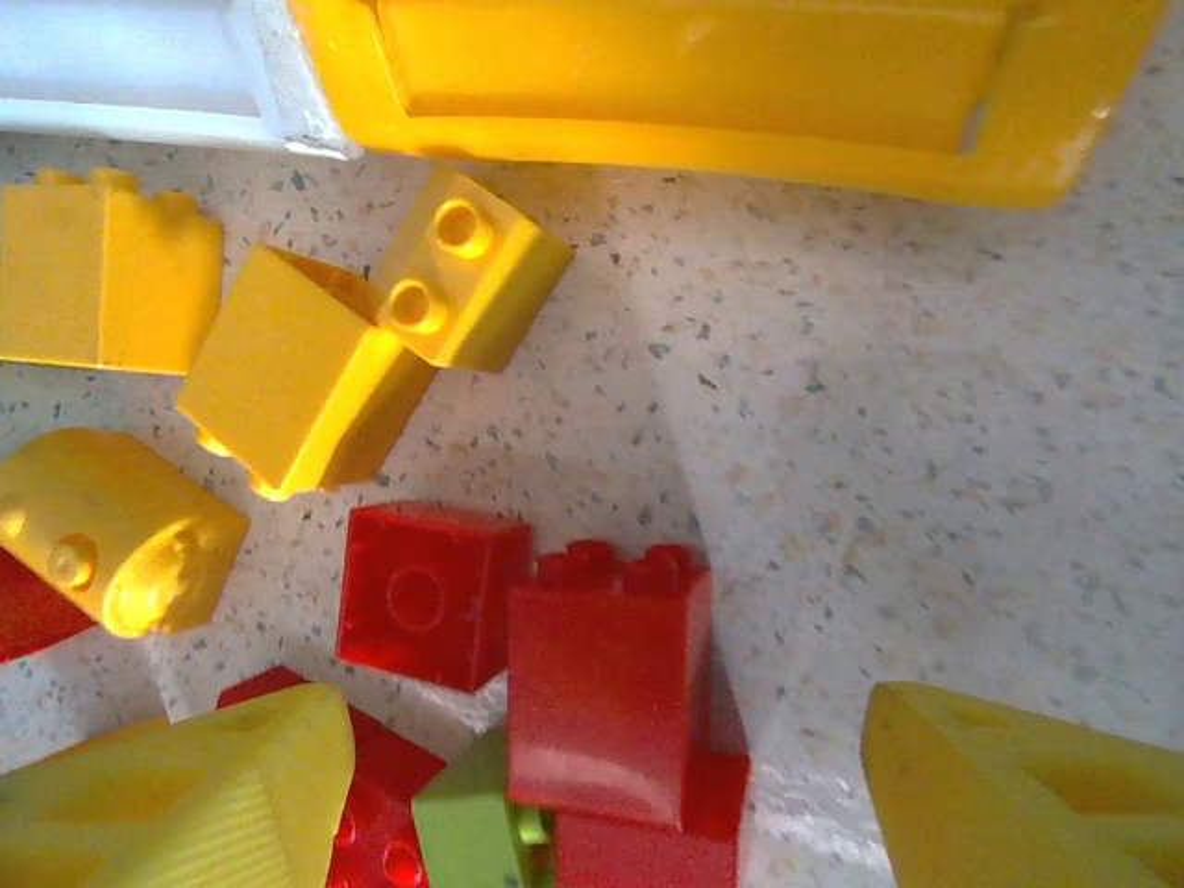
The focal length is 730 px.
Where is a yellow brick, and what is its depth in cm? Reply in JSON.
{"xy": [130, 537], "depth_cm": 15.7}
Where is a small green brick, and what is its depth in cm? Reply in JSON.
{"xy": [478, 840], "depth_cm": 12.9}
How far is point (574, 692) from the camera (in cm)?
12.3
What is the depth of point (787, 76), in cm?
10.2
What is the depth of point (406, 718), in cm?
16.9
